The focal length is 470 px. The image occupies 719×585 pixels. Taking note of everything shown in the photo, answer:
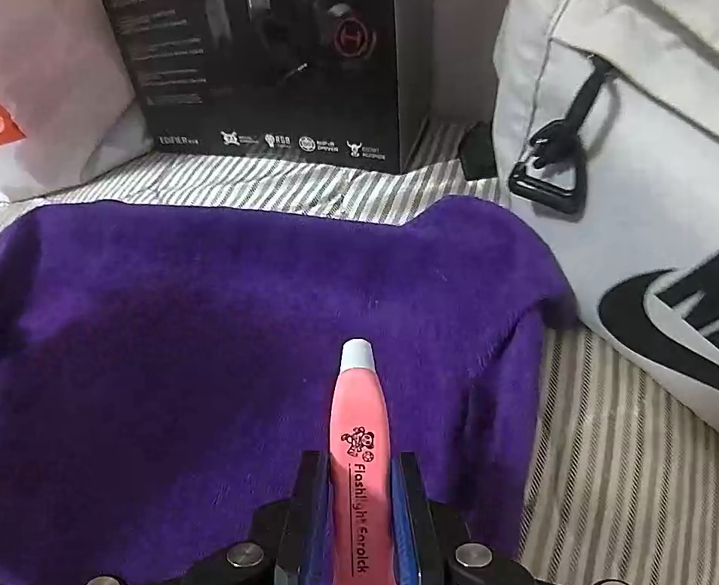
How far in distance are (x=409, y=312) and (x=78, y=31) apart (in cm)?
31.1

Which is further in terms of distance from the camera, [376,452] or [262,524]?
[376,452]

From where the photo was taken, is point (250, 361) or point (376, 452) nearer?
point (376, 452)

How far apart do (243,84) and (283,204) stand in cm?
8.9

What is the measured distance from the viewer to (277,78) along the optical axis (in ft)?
0.898

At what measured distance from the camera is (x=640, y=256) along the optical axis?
0.158 metres

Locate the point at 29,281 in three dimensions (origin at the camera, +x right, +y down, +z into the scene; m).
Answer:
(-0.225, -0.014, 0.260)

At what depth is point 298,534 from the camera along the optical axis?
0.078 metres

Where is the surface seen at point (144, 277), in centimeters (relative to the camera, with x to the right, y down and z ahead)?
(-12.8, -1.2, 25.6)

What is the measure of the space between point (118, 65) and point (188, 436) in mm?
290

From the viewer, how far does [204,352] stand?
0.722ft

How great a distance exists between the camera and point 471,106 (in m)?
0.337

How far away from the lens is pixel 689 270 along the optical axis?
0.467 feet

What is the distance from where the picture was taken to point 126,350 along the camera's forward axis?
225 millimetres

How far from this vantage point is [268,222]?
0.231 m

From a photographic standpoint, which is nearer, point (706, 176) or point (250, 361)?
point (706, 176)

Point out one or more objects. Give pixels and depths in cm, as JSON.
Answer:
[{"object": "pink flashlight pen", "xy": [362, 476], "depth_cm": 10.8}]

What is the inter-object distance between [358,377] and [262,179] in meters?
0.226
